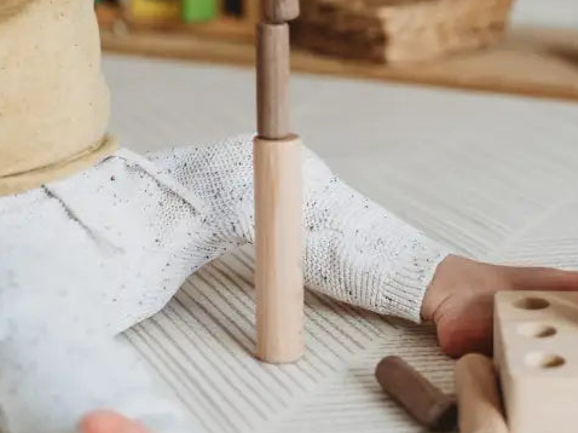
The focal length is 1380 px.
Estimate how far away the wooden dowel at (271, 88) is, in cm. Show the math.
Endpoints: (272, 23), (274, 140)
True span ≈ 6.8 cm
Span in pixels = √((274 − 272)² + (140 − 23)²) = 117 px
Depth = focal length × true span / span in pixels = 1380 × 6.8 / 117 = 80.2 cm
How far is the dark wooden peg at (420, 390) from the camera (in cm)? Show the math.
Endpoints: (375, 367), (456, 424)
True span ≈ 5.5 cm
Span in pixels = √((456 − 375)² + (424 − 367)²) = 99 px
Depth = focal length × true span / span in pixels = 1380 × 5.5 / 99 = 76.7 cm
